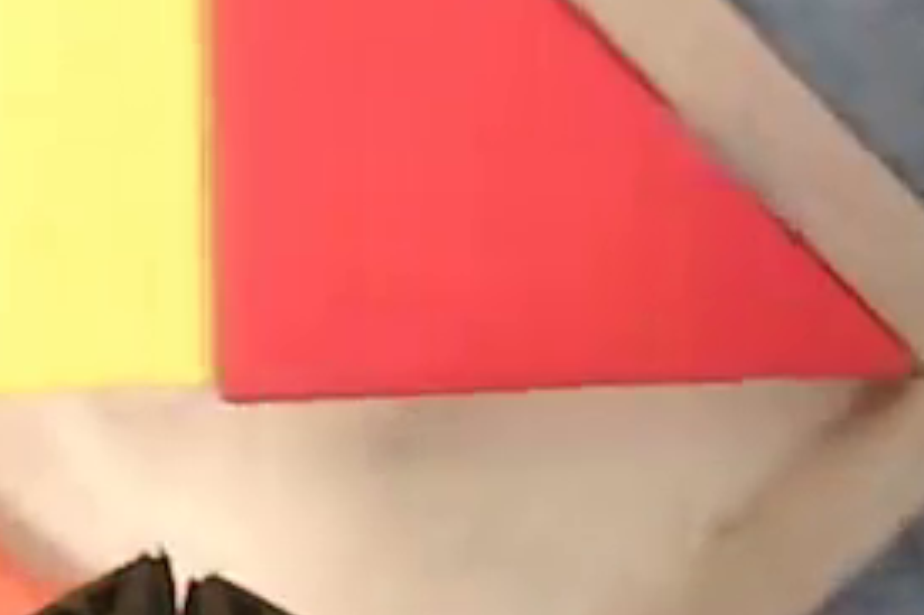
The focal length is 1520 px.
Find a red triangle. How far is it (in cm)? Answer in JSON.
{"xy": [465, 199], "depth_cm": 14.4}
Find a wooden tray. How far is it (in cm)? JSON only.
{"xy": [569, 566], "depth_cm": 16.1}
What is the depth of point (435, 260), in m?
0.14
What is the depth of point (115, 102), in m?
0.14
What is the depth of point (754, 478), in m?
0.16
